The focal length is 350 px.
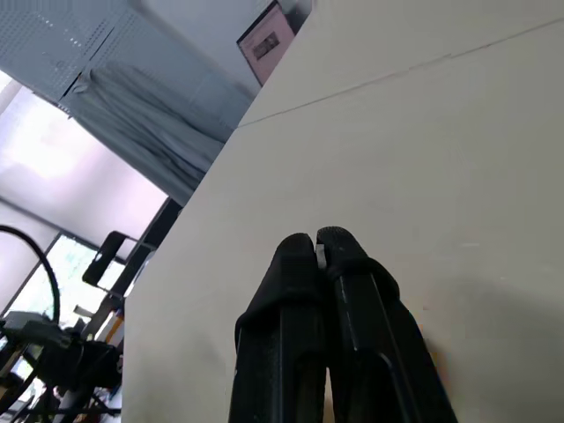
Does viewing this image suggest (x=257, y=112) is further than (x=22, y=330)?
Yes

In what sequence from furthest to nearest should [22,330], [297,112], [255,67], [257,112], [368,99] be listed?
[255,67]
[257,112]
[297,112]
[368,99]
[22,330]

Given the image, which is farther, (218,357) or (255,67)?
(255,67)

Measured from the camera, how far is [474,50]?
21.0cm

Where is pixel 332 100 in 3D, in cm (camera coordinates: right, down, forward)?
(5.5, -11.2, 35.1)

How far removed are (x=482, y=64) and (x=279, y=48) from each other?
2.688 feet

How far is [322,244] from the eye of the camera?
3.28 inches

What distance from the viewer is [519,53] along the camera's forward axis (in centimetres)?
18.1

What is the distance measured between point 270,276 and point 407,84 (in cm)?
22.8

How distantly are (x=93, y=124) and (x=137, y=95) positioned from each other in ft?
0.612

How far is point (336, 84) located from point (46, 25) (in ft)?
4.065

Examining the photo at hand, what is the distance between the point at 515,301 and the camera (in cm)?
11.8

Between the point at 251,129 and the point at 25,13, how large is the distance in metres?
1.082

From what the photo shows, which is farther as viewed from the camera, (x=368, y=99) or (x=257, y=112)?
(x=257, y=112)

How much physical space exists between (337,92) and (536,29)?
19.2 centimetres

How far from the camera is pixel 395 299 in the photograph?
71mm

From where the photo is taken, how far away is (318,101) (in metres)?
0.385

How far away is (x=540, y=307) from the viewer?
0.111 metres

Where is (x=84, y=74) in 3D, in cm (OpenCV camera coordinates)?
(-67.4, -47.8, 120.1)

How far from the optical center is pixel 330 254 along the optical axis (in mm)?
79

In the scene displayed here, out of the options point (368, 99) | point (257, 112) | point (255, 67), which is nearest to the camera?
point (368, 99)

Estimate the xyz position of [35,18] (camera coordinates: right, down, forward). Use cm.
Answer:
(-79.7, -63.6, 113.7)

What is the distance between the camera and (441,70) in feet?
0.740
